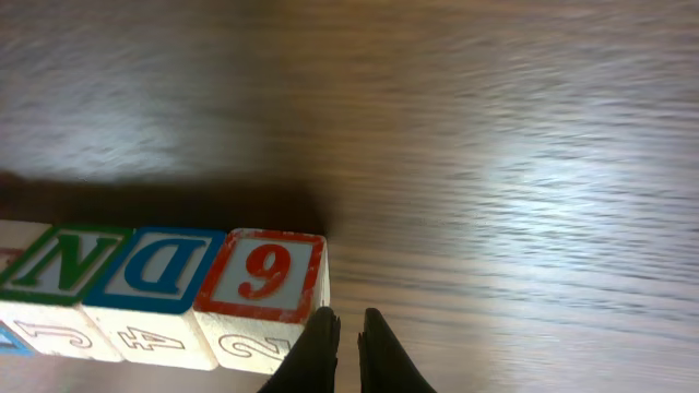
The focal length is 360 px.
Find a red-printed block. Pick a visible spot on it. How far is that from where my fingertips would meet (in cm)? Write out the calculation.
Where the fingertips would meet: pixel (345, 325), depth ≈ 9.5 cm
Red-printed block: pixel (265, 288), depth ≈ 9.2 cm
Ahead = object depth - fingertip depth = 9.2 - 9.5 = -0.3 cm
Right of the fingertips ≈ -2.1 cm
Down from the fingertips ≈ -1.0 cm
Total distance = √(ahead² + right² + down²) = √((-0.3)² + (-2.1)² + (-1.0)²) = 2.3 cm
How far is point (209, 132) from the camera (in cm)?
8.8
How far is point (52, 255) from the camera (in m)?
0.106
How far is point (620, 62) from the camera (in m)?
0.067
